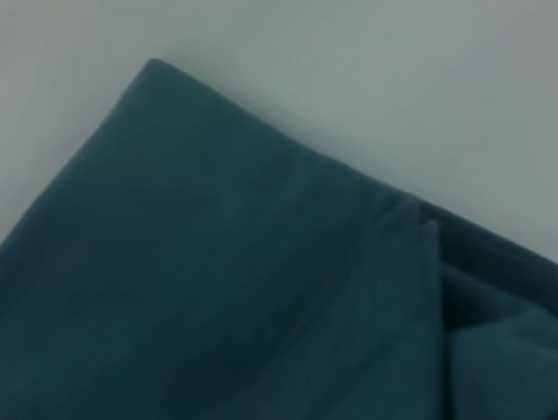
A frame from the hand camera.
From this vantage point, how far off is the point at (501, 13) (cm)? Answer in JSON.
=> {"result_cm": 34.0}
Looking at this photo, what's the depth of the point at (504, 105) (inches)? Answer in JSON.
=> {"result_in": 12.6}
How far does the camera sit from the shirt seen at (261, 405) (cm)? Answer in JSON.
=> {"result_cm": 29.0}
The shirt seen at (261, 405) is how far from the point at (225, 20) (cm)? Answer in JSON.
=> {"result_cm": 16.3}
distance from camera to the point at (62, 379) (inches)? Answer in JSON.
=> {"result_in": 12.3}
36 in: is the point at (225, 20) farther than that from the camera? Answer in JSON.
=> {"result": false}
